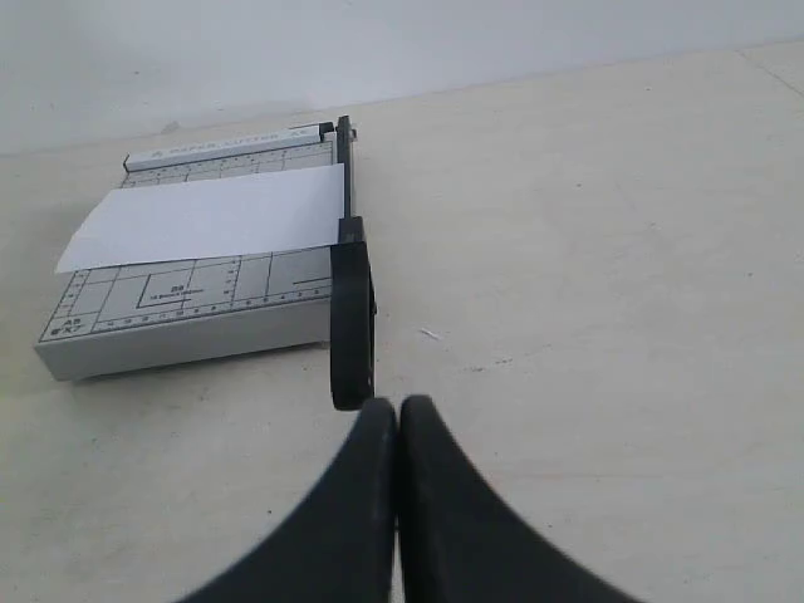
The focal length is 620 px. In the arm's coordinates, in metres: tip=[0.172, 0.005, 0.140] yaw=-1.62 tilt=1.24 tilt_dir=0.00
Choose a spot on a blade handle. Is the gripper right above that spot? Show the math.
Blade handle: at (353, 324)
Spot straight below the gripper: below the picture
Gap right in the picture ≈ -0.034 m
Gap up in the picture ≈ 0.136 m
Picture right, in the arm's axes = (cos(yaw), sin(yaw)) = (cos(-1.62), sin(-1.62)) = (-0.049, -0.999)
Picture up, in the arm's axes = (-sin(yaw), cos(yaw)) = (0.999, -0.049)
Move = gap right × picture right + gap up × picture up = -0.034 × (-0.049, -0.999) + 0.136 × (0.999, -0.049) = (0.138, 0.027) m
Target = tip + move = (0.172, 0.005) + (0.138, 0.027) = (0.310, 0.032) m
Length of the move = √(0.138² + 0.027²) = 0.141 m
Lined up (within 0.02 m)? 0.141 ≥ 0.02, so no
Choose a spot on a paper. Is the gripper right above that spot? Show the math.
Paper: at (207, 217)
Spot straight below the gripper: below the picture
Gap right in the picture ≈ -0.155 m
Gap up in the picture ≈ 0.297 m
Picture right, in the arm's axes = (cos(yaw), sin(yaw)) = (cos(-1.62), sin(-1.62)) = (-0.049, -0.999)
Picture up, in the arm's axes = (-sin(yaw), cos(yaw)) = (0.999, -0.049)
Move = gap right × picture right + gap up × picture up = -0.155 × (-0.049, -0.999) + 0.297 × (0.999, -0.049) = (0.304, 0.140) m
Target = tip + move = (0.172, 0.005) + (0.304, 0.140) = (0.476, 0.145) m
Length of the move = √(0.304² + 0.140²) = 0.335 m
Lined up (within 0.02 m)? 0.335 ≥ 0.02, so no
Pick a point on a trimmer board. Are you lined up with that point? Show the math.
Trimmer board: at (177, 303)
Spot straight below the gripper: below the picture
Gap right in the picture ≈ -0.150 m
Gap up in the picture ≈ 0.203 m
Picture right, in the arm's axes = (cos(yaw), sin(yaw)) = (cos(-1.62), sin(-1.62)) = (-0.049, -0.999)
Picture up, in the arm's axes = (-sin(yaw), cos(yaw)) = (0.999, -0.049)
Move = gap right × picture right + gap up × picture up = -0.150 × (-0.049, -0.999) + 0.203 × (0.999, -0.049) = (0.210, 0.140) m
Target = tip + move = (0.172, 0.005) + (0.210, 0.140) = (0.382, 0.145) m
Length of the move = √(0.210² + 0.140²) = 0.252 m
Lined up (within 0.02 m)? 0.252 ≥ 0.02, so no
